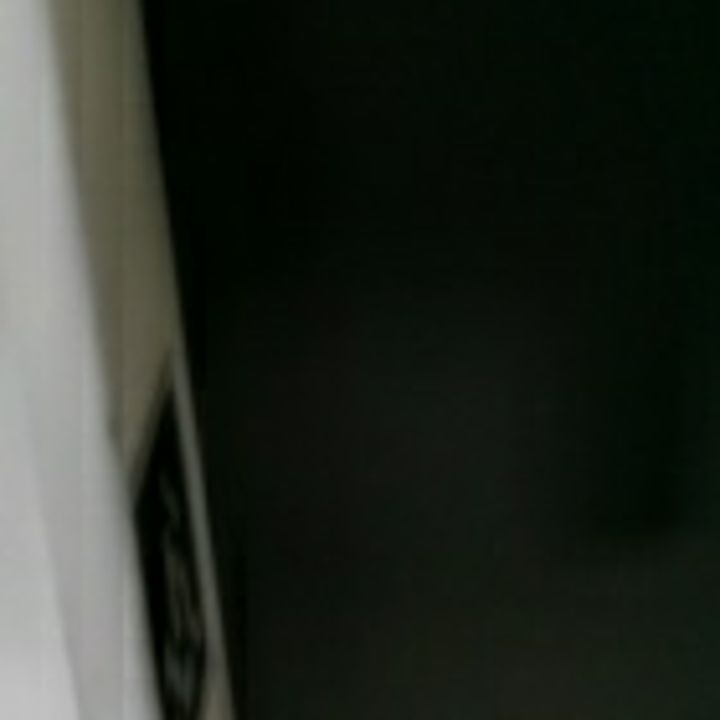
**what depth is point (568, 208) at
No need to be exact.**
4 in.

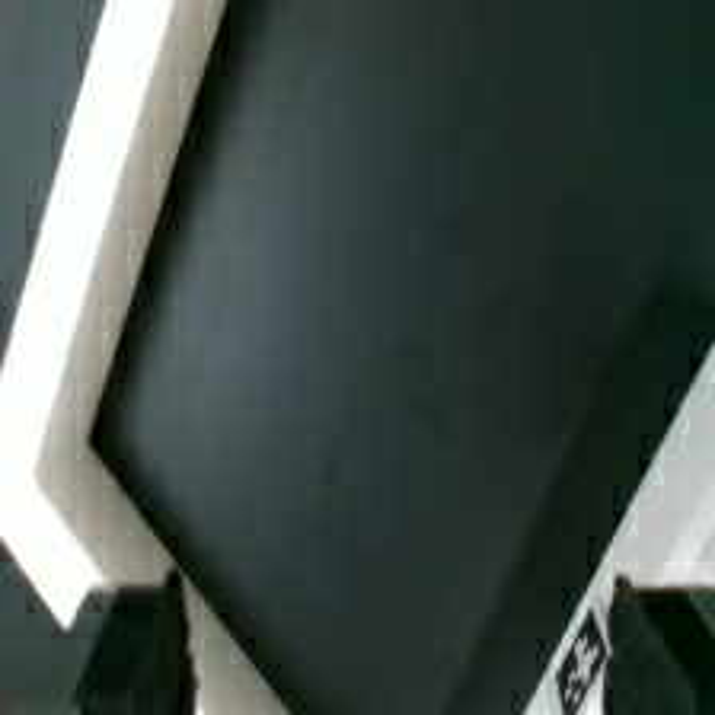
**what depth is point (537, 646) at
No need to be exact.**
7 in.

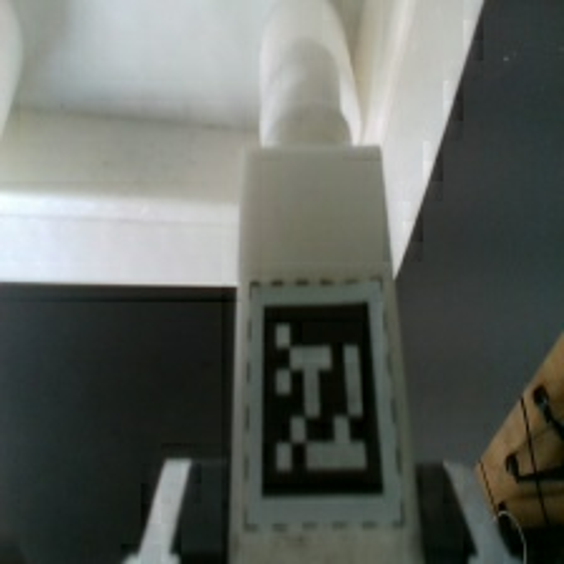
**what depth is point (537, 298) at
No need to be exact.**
9 in.

